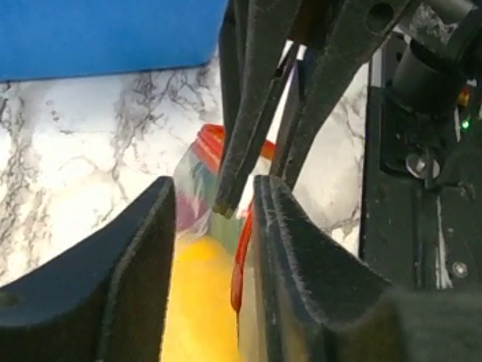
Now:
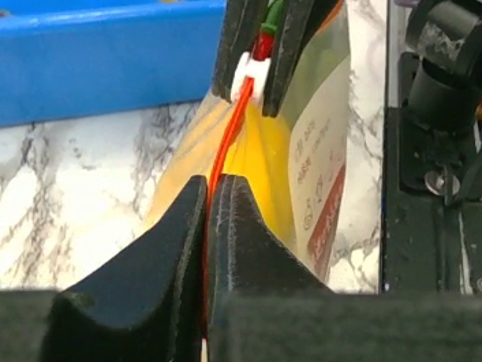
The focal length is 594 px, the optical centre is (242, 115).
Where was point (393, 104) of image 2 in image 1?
[377, 84]
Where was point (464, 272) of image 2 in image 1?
[440, 255]
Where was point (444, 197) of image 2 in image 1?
[424, 180]
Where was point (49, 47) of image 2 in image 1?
[32, 4]
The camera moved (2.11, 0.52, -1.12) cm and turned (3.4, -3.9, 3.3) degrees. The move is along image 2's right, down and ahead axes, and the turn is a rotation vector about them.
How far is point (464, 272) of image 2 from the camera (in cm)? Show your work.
Same point in image 1: (440, 255)
Lens distortion: small
Without the rotation = (440, 255) rotated by (-3.4, 3.9, -3.3) degrees = (499, 284)
Parallax in x = 499 − 464 = 35 px
Pixels from centre = 499 − 242 = 257 px
Depth = (focal length × move right − pixels from centre × move ahead) ÷ parallax = (594 × 2.11 − 257 × (-1.12)) ÷ 35 = (1253.34 − (-287.84)) ÷ 35 = 1541.18 ÷ 35 = 44.0 cm
